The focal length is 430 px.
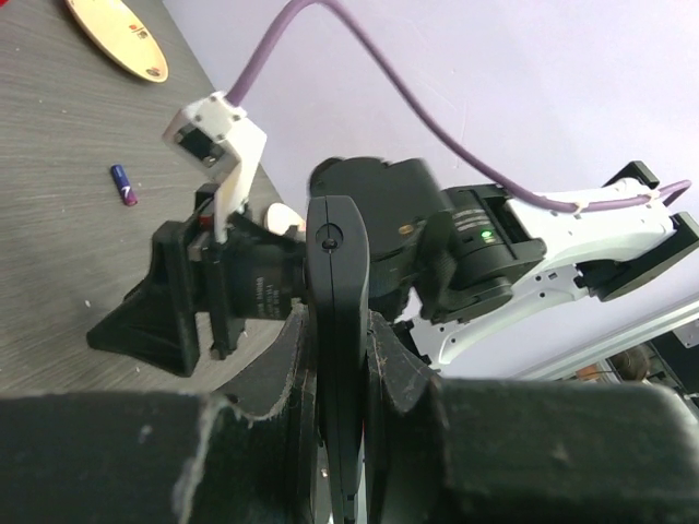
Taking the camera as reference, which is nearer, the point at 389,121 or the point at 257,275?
the point at 257,275

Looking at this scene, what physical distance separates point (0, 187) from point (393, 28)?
0.673 m

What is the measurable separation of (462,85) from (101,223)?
636 millimetres

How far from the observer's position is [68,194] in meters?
0.353

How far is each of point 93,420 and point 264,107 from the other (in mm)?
866

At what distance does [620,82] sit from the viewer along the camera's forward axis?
2.335 ft

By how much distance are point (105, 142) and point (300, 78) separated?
1.523ft

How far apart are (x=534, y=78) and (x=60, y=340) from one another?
30.67 inches

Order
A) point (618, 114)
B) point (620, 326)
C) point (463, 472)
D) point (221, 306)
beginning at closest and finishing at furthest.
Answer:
point (463, 472) → point (221, 306) → point (618, 114) → point (620, 326)

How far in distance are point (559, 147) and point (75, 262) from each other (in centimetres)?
74.7

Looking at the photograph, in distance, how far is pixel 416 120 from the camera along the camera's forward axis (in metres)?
0.783

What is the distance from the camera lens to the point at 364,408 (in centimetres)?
10.4

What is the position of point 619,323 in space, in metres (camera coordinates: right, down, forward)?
(0.498, 0.110, 0.785)

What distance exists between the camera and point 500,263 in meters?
0.263

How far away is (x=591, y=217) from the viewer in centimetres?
32.8

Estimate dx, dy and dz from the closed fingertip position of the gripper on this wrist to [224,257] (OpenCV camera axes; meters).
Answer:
(-0.069, -0.022, 0.096)

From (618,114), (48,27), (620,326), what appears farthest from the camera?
(620,326)

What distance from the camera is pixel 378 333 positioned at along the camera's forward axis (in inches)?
4.49

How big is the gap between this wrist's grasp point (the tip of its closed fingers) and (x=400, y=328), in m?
0.382

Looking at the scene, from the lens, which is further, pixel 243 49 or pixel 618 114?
pixel 243 49

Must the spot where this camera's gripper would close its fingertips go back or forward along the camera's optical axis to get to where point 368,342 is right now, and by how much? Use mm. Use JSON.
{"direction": "back", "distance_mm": 42}

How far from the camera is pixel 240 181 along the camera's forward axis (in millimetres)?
241

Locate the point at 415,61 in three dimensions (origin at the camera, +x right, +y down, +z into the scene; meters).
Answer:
(0.117, -0.364, 0.766)

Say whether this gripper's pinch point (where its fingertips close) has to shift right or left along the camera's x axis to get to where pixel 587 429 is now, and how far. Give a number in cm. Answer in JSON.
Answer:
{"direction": "right", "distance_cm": 2.2}

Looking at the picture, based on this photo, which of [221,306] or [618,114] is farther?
[618,114]

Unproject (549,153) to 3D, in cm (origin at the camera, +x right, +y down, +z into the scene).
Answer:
(35.3, -19.7, 75.5)

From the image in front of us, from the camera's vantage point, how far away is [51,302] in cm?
29.2
